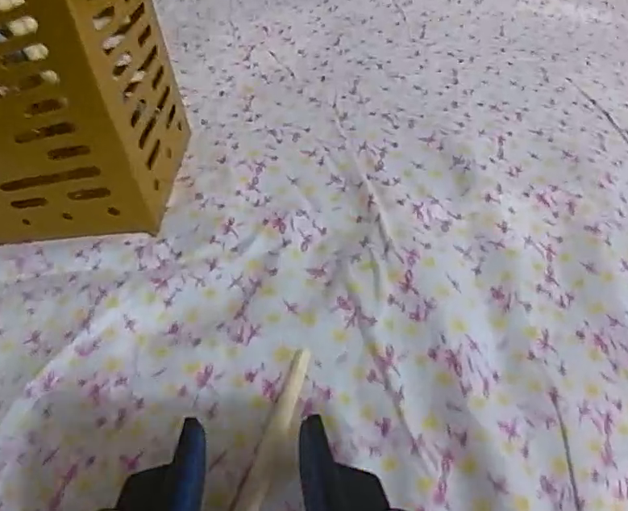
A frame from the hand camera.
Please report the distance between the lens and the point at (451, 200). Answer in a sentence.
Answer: The z-distance from the camera to the point at (451, 200) is 19.1 centimetres.
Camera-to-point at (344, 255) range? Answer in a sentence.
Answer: From where the picture was taken, the point at (344, 255) is about 17.6 centimetres away.
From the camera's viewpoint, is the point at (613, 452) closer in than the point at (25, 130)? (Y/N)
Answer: Y.
